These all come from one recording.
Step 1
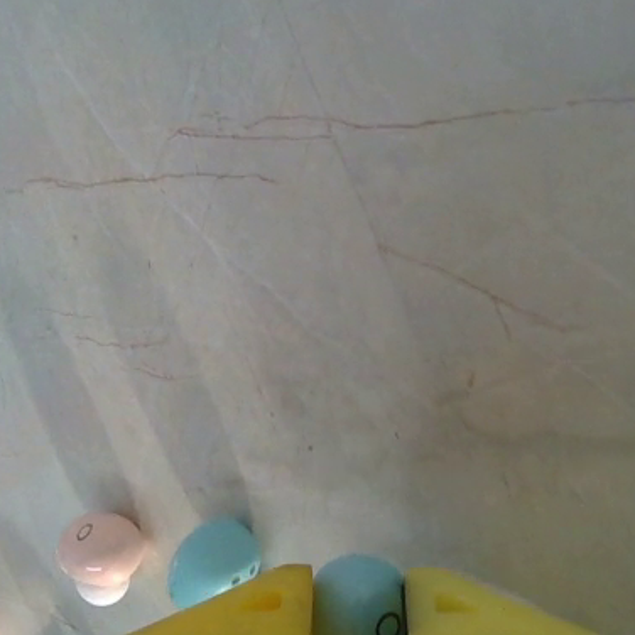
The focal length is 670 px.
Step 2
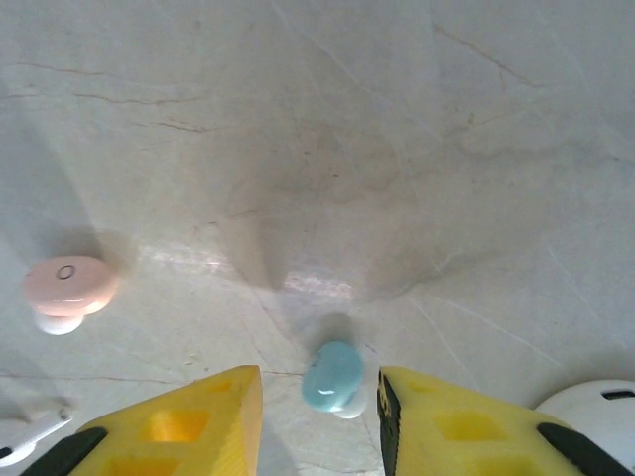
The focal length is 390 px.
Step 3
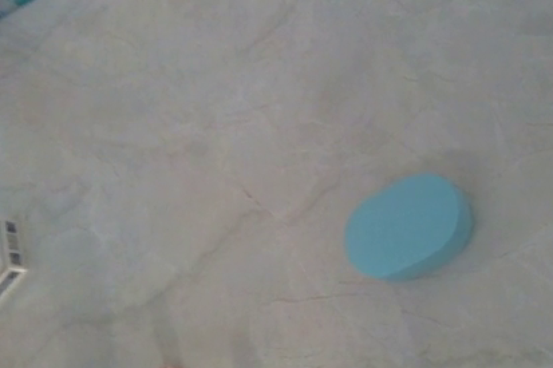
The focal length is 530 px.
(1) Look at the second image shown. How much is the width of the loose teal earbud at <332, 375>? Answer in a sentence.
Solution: My estimate is 0.7 inches.
